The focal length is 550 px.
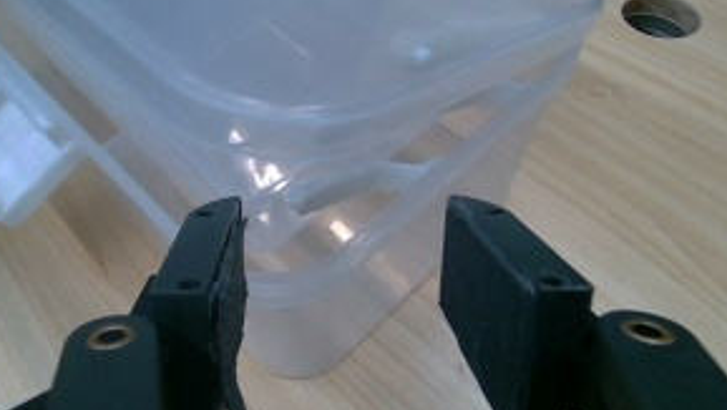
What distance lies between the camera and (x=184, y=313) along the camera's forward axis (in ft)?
0.232

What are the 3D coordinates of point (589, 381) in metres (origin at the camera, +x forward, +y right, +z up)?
(0.074, 0.029, -0.022)

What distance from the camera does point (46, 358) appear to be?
24.6 centimetres

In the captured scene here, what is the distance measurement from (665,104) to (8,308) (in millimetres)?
388

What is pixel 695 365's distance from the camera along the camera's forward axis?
0.216 feet

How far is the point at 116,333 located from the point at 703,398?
0.067 m

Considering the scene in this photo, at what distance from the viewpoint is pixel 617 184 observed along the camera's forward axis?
1.028 feet

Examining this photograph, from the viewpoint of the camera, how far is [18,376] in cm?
24.0

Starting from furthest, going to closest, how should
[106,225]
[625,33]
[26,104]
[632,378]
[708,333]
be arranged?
1. [625,33]
2. [106,225]
3. [708,333]
4. [26,104]
5. [632,378]

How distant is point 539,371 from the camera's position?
0.077 metres

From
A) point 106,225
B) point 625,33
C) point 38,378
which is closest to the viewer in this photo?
point 38,378

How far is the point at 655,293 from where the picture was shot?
0.905 ft

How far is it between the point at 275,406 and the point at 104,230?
13.8cm

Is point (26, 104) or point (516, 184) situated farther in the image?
point (516, 184)

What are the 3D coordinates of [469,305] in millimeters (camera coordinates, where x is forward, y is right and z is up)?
(94, 17, -17)

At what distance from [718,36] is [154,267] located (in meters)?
0.385

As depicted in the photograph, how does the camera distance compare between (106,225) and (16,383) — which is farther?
(106,225)

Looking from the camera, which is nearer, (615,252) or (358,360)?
(358,360)

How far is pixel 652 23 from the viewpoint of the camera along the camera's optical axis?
1.305ft

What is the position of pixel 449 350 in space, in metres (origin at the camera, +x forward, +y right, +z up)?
(0.256, 0.038, -0.066)

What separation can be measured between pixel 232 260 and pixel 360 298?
0.151 m

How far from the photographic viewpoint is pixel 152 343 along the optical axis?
0.210ft
